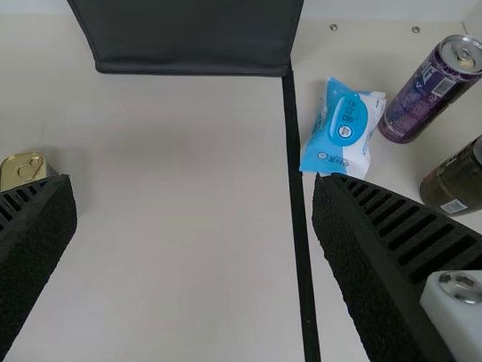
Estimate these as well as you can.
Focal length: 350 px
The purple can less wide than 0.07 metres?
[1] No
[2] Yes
2
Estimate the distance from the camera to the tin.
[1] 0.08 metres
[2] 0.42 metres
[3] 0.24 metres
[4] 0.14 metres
2
